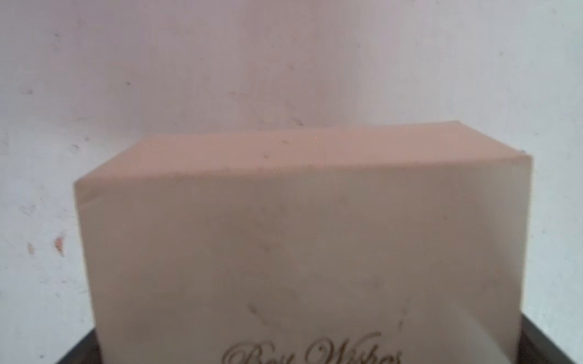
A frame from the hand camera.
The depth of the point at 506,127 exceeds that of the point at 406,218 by 8.5 cm.
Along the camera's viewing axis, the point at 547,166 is 16.7 cm out.
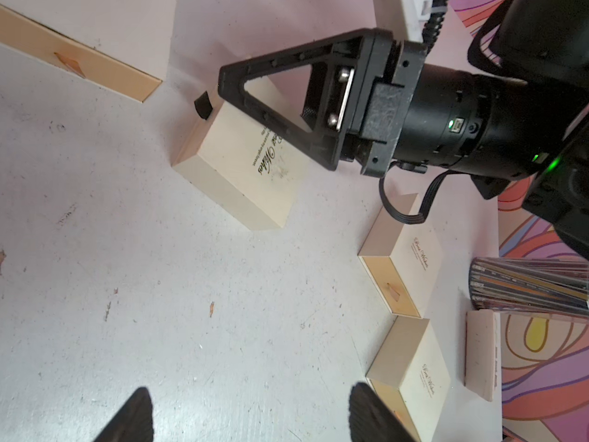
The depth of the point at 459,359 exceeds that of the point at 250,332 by 27.9 cm.
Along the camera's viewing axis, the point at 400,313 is 37.2 cm out.
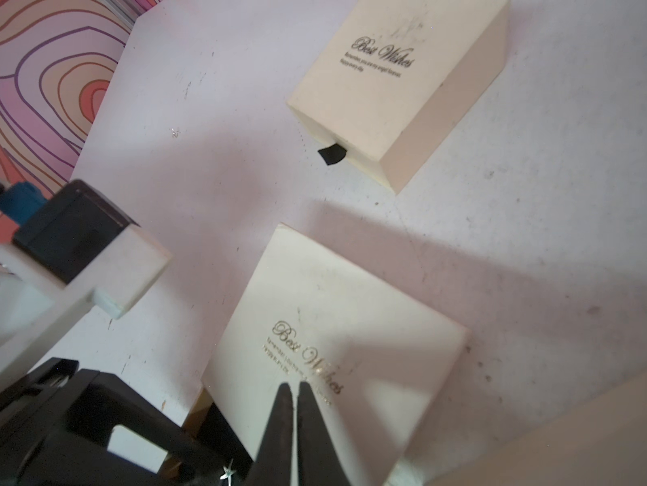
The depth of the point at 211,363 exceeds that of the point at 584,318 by 3.0 cm.
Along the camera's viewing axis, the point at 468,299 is 12.9 cm out.
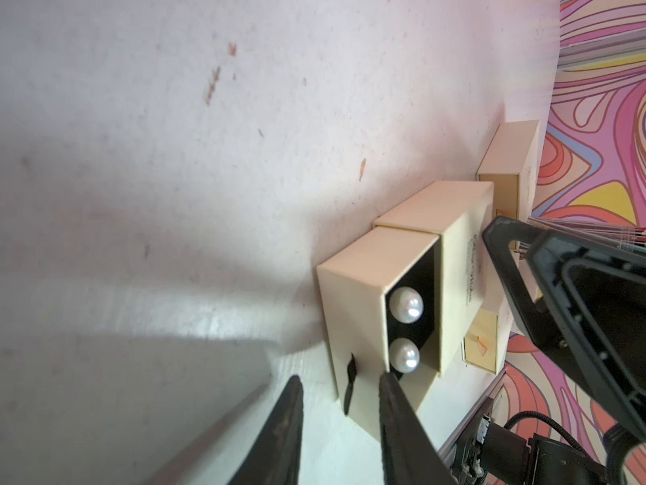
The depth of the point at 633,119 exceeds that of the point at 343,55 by 45.5 cm.
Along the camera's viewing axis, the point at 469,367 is 33.8 cm out.
